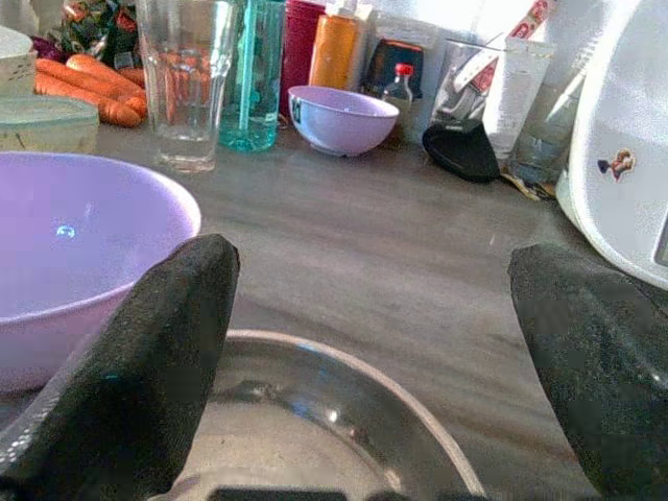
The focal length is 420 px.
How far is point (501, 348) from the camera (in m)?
0.256
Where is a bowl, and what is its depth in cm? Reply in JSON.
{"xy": [341, 122], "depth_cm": 47.7}
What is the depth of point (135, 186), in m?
0.204
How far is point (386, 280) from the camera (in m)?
0.299
